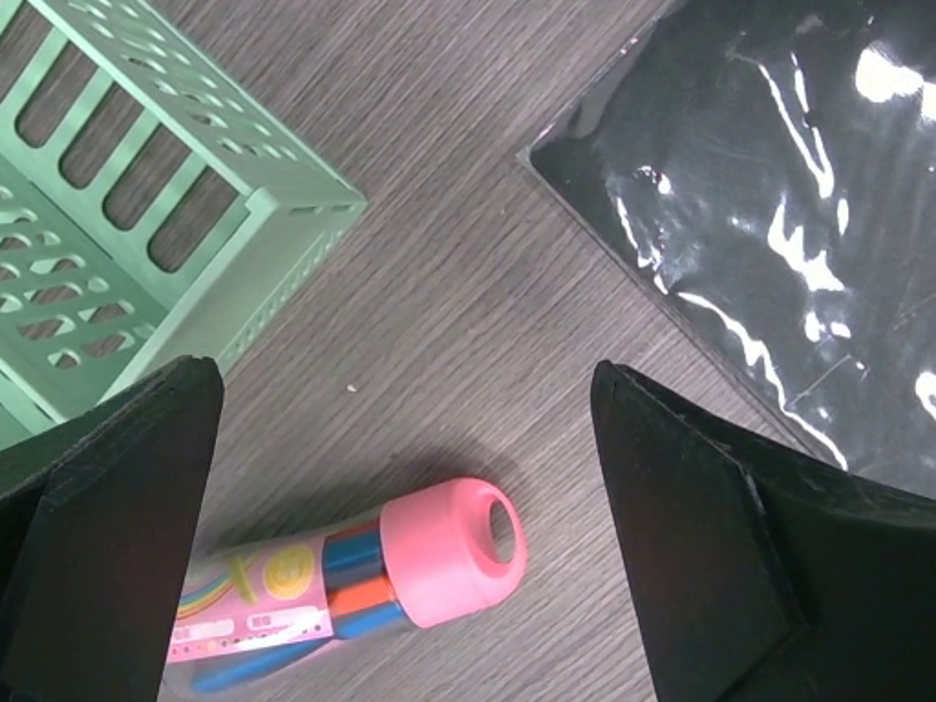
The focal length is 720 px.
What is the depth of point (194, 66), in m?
0.236
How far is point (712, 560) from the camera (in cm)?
9.1
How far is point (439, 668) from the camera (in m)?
0.271
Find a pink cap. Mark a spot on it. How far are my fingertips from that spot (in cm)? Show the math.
Where the fingertips would meet: pixel (404, 377), depth ≈ 14.9 cm
Pink cap: pixel (445, 567), depth ≈ 22.3 cm
Forward = object depth - fingertip depth = 22.3 - 14.9 = 7.4 cm
Right of the fingertips ≈ 1.1 cm
Down from the fingertips ≈ 6.8 cm
Distance = √(forward² + right² + down²) = √(7.4² + 1.1² + 6.8²) = 10.1 cm
